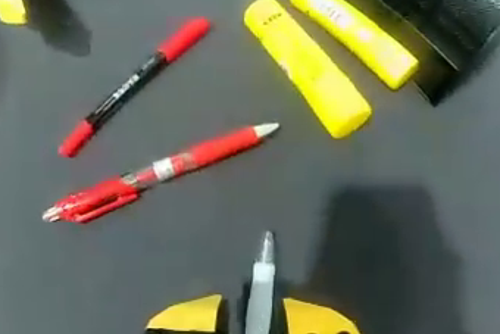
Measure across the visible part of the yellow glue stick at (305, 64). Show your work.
Physical size ≈ 2.6 cm
Edges: (289, 77), (322, 52)
Size in the image = √((322 − 289)² + (77 − 52)²) = 41 px
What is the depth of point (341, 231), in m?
0.163
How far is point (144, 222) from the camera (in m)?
0.156
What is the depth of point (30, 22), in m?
0.217
